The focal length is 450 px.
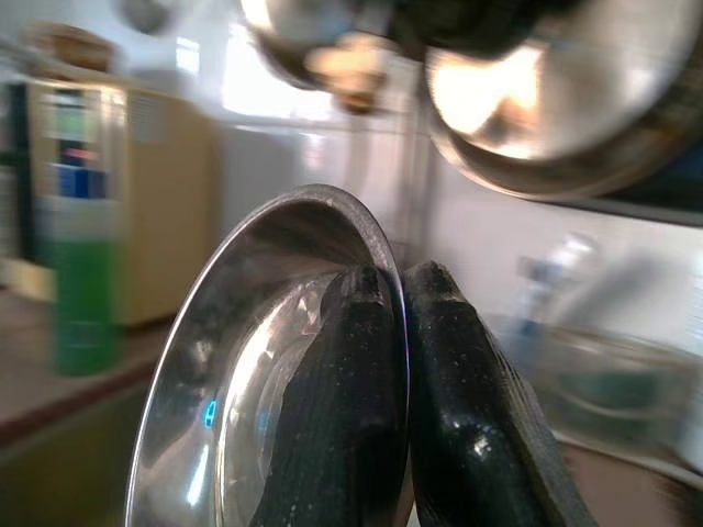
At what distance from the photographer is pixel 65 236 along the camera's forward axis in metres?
0.400

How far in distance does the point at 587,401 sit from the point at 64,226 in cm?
48.7

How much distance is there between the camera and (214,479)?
0.556 feet

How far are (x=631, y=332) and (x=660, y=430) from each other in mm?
115

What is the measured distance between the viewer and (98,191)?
16.36 inches

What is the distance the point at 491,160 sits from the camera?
1.419 ft

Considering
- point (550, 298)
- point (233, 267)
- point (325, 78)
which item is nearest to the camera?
point (233, 267)

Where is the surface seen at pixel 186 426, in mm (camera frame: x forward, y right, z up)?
(181, -68, -69)

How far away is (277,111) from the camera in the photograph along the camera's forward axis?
59.7 centimetres

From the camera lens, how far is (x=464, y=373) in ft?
0.200

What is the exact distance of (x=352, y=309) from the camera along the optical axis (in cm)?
7.4

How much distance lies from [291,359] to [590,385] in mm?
312

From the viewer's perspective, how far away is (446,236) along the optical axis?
1.703ft

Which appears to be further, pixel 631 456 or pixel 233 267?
pixel 631 456

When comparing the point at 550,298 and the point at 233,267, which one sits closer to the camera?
the point at 233,267

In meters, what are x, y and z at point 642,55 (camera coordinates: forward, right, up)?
(0.343, 0.227, 0.158)

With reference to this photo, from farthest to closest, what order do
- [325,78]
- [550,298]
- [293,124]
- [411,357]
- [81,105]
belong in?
1. [293,124]
2. [81,105]
3. [550,298]
4. [325,78]
5. [411,357]

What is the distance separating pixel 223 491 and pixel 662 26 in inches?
16.67

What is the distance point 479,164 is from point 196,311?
351 millimetres

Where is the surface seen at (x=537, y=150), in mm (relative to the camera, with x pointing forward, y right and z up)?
(399, 169, 97)

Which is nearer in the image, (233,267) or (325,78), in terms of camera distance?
(233,267)

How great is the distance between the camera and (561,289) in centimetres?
41.2

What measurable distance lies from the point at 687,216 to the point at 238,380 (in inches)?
16.98
